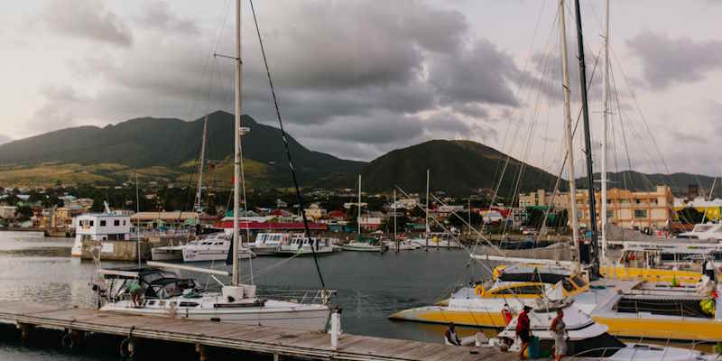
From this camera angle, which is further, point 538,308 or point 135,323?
point 135,323

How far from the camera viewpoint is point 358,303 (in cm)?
4584

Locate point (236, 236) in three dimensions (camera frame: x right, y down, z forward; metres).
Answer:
(-5.91, 2.69, 27.28)

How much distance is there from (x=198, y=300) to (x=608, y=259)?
105 ft

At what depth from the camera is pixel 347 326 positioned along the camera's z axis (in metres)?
35.8

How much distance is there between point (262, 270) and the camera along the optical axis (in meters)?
77.2

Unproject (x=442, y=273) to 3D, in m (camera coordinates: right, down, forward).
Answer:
(10.61, 12.02, 74.38)

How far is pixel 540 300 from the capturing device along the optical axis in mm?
21281

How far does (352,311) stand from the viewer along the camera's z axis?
137 ft

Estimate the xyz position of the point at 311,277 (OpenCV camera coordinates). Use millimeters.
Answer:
(-5815, 11470, 67688)

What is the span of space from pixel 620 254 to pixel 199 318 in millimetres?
39376

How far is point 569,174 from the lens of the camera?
102ft

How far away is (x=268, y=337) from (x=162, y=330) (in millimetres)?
5028

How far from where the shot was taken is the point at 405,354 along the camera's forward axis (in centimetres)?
1952

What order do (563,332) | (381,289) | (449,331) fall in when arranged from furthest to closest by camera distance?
(381,289) > (449,331) > (563,332)

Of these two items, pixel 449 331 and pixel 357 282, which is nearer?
pixel 449 331

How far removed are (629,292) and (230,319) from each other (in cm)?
2209

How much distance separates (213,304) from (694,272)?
3457 centimetres

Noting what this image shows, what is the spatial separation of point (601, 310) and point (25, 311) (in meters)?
29.2

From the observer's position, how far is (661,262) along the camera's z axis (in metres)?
49.6

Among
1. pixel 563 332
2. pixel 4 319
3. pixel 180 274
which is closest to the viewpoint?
pixel 563 332

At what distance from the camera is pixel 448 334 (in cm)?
2270

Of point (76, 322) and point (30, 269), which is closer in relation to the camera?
point (76, 322)
